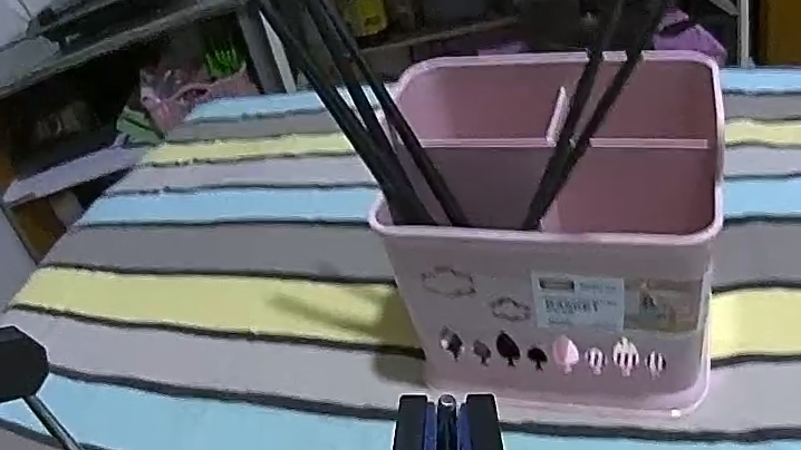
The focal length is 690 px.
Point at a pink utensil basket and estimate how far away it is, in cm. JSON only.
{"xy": [588, 309], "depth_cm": 28.2}
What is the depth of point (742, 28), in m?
1.395
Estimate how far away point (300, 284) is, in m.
0.435
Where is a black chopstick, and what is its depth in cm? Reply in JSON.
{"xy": [452, 208], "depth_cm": 31.2}
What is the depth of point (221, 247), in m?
0.484
